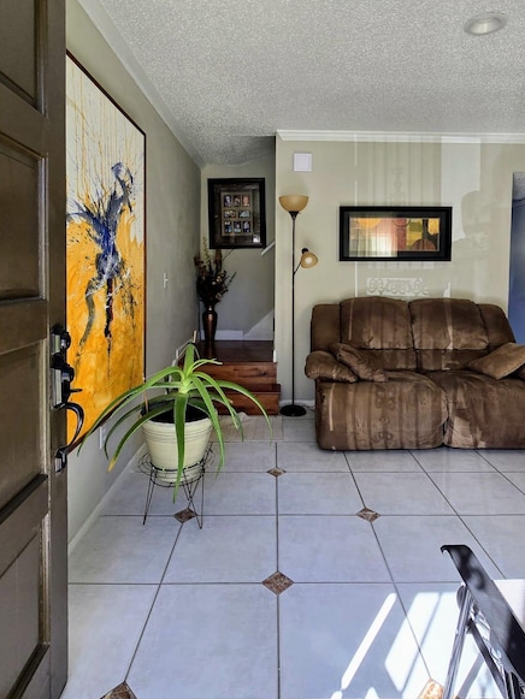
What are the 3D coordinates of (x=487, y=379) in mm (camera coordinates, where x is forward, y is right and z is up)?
(3180, 1668, -198)

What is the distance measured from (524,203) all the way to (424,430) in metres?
3.84

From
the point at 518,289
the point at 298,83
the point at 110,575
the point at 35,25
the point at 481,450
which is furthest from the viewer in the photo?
the point at 518,289

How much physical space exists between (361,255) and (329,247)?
1.03ft

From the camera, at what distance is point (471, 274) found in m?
3.96

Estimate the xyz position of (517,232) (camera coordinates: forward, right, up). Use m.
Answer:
(5.33, 3.33, 1.55)

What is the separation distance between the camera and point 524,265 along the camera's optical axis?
5224mm

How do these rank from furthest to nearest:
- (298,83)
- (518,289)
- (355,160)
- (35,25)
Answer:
(518,289), (355,160), (298,83), (35,25)

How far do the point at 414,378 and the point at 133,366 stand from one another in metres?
1.99

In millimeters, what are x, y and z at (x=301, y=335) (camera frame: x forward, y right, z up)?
(4098, 381, 170)

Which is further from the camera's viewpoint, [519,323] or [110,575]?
[519,323]

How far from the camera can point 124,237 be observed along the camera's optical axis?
2.33 meters

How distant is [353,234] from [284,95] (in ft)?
4.74

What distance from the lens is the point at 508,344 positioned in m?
3.38

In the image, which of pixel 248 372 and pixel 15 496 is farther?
pixel 248 372

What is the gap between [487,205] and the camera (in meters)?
3.83

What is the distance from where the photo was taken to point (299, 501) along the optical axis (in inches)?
98.1

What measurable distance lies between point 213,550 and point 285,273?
2554 millimetres

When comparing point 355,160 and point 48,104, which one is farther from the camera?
point 355,160

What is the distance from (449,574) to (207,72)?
9.63ft

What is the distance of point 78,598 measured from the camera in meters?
1.83

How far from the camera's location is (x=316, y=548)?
208 centimetres

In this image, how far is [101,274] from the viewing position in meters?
2.07
